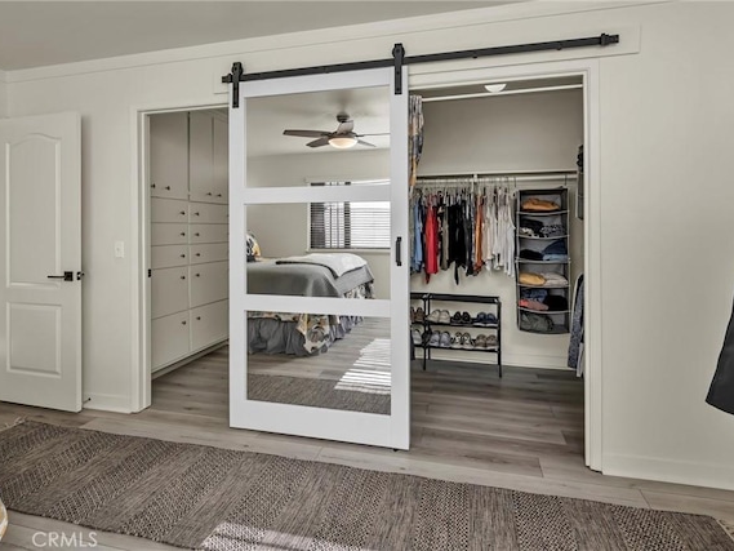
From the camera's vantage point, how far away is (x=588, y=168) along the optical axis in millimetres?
2409

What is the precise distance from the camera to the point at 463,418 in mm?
3081

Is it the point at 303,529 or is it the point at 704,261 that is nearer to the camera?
the point at 303,529

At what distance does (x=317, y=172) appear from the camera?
8.91 ft

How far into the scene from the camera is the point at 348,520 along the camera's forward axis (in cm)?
194

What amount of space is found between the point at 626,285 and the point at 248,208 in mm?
2209

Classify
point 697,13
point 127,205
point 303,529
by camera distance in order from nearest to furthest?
point 303,529 → point 697,13 → point 127,205

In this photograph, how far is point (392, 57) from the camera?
101 inches

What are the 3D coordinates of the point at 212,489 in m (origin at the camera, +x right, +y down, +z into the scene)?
(-0.76, 1.04, 2.15)

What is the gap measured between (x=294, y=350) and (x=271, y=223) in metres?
0.82

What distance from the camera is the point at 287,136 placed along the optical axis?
2.78 meters

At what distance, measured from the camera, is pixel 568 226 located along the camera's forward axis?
13.2 ft

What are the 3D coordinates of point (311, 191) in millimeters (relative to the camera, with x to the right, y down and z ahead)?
(-341, -512, 2713)

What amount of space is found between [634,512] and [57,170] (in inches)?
157

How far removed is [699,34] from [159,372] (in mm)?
4416

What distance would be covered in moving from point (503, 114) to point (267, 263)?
109 inches

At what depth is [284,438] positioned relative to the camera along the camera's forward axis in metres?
2.75

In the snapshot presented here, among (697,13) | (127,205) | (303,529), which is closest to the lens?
(303,529)

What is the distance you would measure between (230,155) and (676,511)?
3.03m

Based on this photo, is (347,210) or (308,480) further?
(347,210)

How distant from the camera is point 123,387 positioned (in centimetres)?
315

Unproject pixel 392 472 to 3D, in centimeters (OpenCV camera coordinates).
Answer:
(13, 104, 235)
